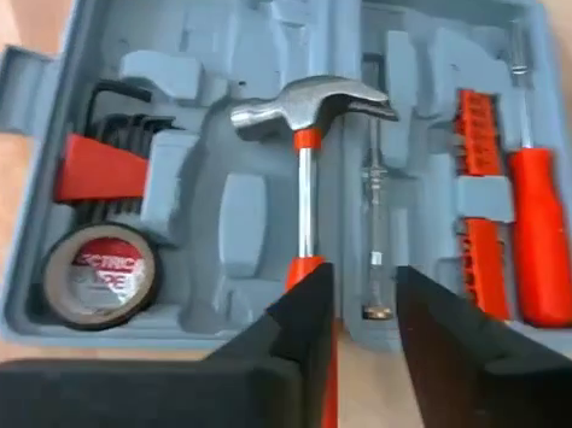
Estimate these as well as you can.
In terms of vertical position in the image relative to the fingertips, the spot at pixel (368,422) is further down.
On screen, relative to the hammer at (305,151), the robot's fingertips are lower.
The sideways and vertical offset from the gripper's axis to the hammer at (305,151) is 0.023m left and 0.023m up.
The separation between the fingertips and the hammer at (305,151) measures 0.080m.
